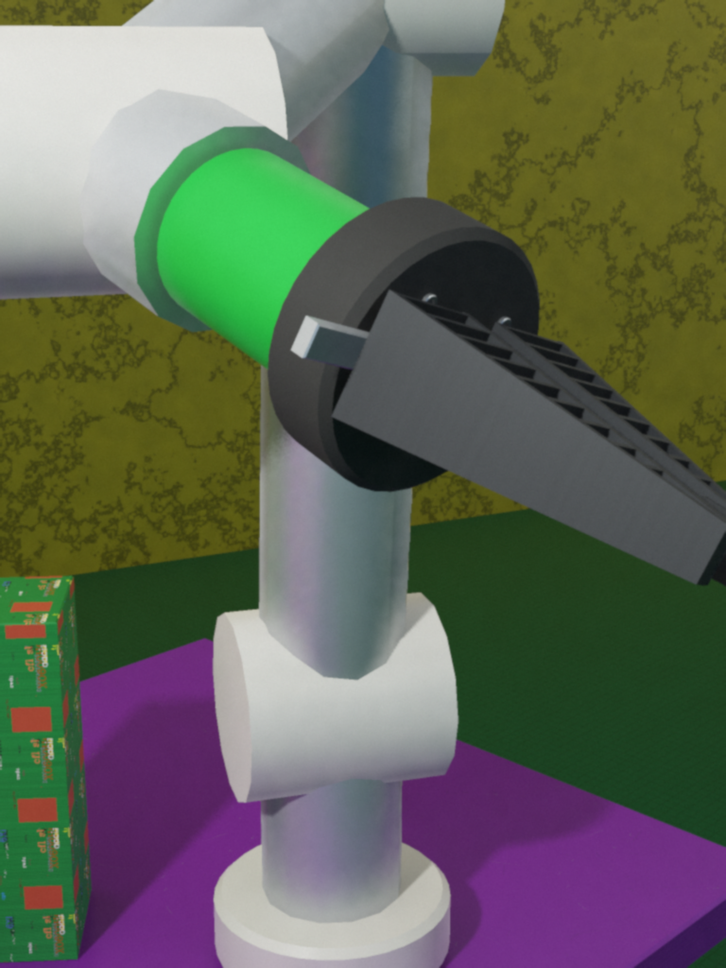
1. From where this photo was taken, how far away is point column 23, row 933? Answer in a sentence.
Looking through the camera, point column 23, row 933 is about 0.775m away.
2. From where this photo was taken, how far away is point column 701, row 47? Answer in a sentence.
Looking through the camera, point column 701, row 47 is about 3.772m away.
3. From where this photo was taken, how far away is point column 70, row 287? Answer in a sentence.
Looking through the camera, point column 70, row 287 is about 0.528m away.
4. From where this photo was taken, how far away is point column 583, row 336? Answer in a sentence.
Looking through the camera, point column 583, row 336 is about 3.836m away.
